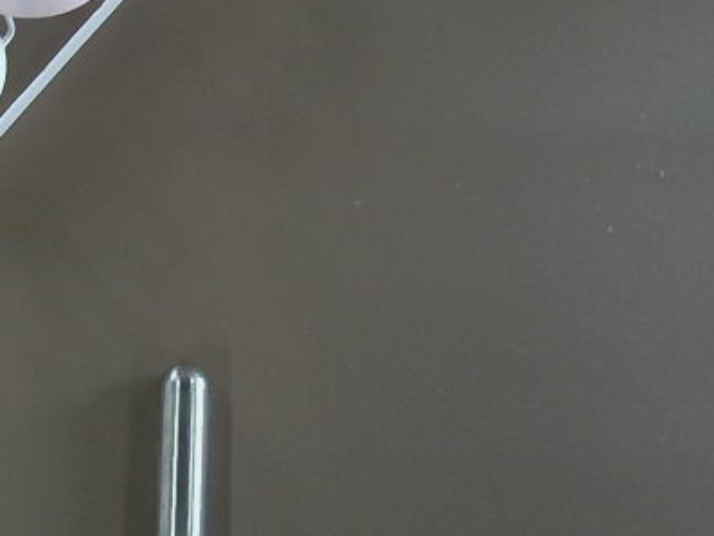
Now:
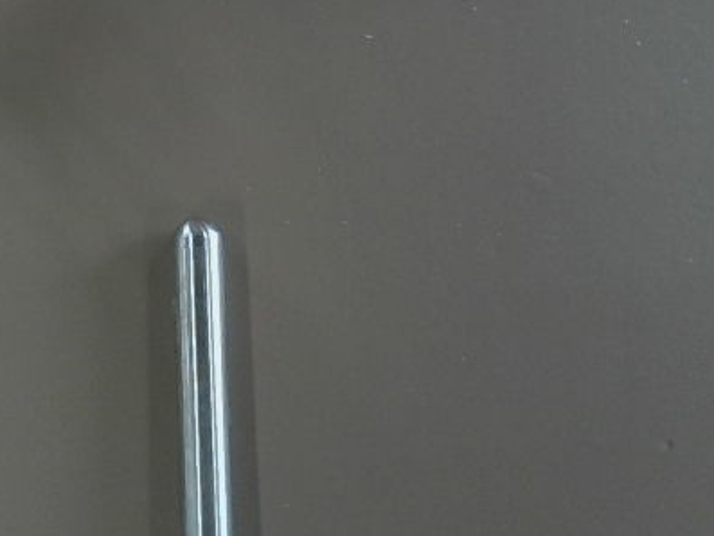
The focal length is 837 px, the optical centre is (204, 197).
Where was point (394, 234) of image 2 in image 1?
[374, 394]
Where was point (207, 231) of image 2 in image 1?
[194, 377]
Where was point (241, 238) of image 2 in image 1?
[227, 386]
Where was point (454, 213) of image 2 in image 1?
[432, 377]
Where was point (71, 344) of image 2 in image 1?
[48, 484]
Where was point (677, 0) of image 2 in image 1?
[644, 189]
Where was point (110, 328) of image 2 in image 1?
[89, 470]
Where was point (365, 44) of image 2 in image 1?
[354, 208]
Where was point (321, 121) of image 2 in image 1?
[308, 278]
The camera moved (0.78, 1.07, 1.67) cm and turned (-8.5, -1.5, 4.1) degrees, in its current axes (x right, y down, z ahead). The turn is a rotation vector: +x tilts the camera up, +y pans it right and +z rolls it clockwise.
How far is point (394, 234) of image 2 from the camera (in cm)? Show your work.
Match in image 1: (374, 394)
Lens distortion: small
With the camera's turn undone = (374, 394) rotated by (8.5, 1.5, -4.1) degrees = (402, 254)
Shift in y = 254 − 234 = 20 px
Pixels from centre = 254 − 197 = 57 px
Depth = (focal length × move down − pixels from centre × move ahead) / shift = (837 × 1.07 − 57 × 1.67) / 20 = (895.59 − 95.19) / 20 = 800.4 / 20 = 40.0 cm
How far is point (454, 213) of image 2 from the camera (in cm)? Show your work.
Match in image 1: (432, 377)
Lens distortion: small
With the camera's turn undone = (432, 377) rotated by (8.5, 1.5, -4.1) degrees = (459, 234)
Shift in y = 234 − 213 = 21 px
Pixels from centre = 234 − 197 = 37 px
Depth = (focal length × move down − pixels from centre × move ahead) / shift = (837 × 1.07 − 37 × 1.67) / 21 = (895.59 − 61.79) / 21 = 833.8 / 21 = 39.7 cm
